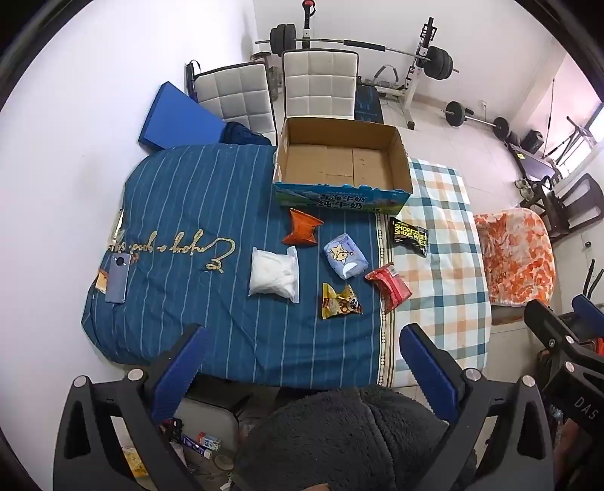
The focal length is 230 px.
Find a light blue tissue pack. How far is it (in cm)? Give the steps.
Pixel: (345, 256)
Edges: (332, 239), (358, 275)
Apparent span = sqrt((358 - 332)**2 + (275 - 239)**2) = 44 px
Physical span ~ 10.1 cm
Depth = focal length * physical span / apparent span = 230 * 10.1 / 44 = 52.8 cm
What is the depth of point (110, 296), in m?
0.480
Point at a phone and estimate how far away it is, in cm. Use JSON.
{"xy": [118, 278], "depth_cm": 50.4}
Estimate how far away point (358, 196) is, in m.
0.519
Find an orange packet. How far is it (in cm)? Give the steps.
Pixel: (301, 227)
Edges: (299, 244), (307, 213)
Apparent span = sqrt((307 - 299)**2 + (244 - 213)**2) = 32 px
Physical span ~ 7.6 cm
Depth = focal length * physical span / apparent span = 230 * 7.6 / 32 = 54.6 cm
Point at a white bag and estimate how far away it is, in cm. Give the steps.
Pixel: (274, 275)
Edges: (250, 274), (299, 274)
Apparent span = 299 - 250 = 49 px
Physical span ~ 10.6 cm
Depth = focal length * physical span / apparent span = 230 * 10.6 / 49 = 49.8 cm
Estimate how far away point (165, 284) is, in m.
0.518
